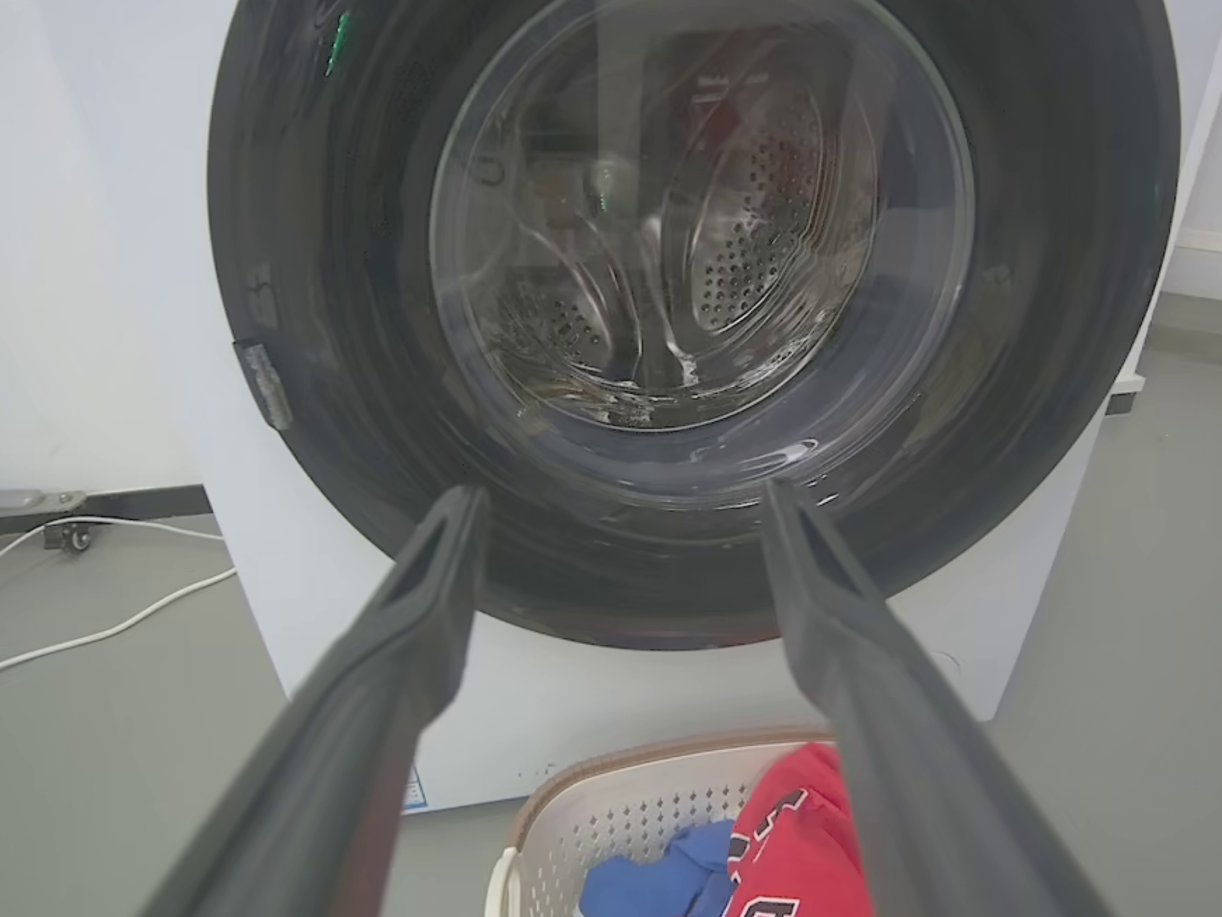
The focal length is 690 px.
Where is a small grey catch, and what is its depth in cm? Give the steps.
Location: (264, 383)
Opposite edges: (248, 343), (284, 430)
Size in the image = √((284 − 248)² + (430 − 343)²) = 94 px
Actual size ≈ 4.6 cm
Depth = focal length × actual size / size in the image = 690 × 4.6 / 94 = 33.8 cm
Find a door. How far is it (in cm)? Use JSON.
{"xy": [695, 222], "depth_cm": 41.9}
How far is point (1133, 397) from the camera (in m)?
1.238
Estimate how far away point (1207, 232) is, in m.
1.568
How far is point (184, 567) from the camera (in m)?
0.942
